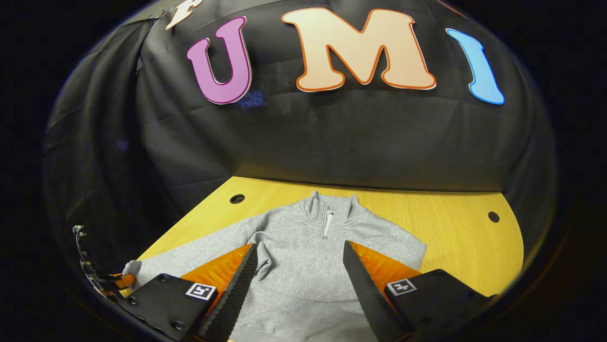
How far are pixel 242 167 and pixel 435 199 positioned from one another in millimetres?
692

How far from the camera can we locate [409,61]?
0.946 ft

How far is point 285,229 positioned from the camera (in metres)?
0.41

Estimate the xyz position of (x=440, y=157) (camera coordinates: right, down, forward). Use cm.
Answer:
(39.5, -4.6, 38.1)

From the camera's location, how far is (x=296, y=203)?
0.49 metres

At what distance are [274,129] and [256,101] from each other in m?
0.12

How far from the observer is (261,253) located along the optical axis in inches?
12.82

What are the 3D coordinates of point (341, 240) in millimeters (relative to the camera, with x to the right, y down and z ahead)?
(87, 176, 355)

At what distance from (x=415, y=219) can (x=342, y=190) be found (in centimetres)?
25.4

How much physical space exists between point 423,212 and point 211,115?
29.55 inches

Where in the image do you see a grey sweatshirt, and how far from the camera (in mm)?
[299, 261], 317 mm

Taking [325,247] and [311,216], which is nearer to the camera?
[325,247]

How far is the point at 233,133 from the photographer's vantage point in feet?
1.79

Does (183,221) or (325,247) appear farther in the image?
(183,221)

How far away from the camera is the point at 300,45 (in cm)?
33.7

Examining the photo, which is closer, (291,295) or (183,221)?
(291,295)

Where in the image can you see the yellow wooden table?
[455, 229]

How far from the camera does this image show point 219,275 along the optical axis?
3.30 inches

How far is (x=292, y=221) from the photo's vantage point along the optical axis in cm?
43.2
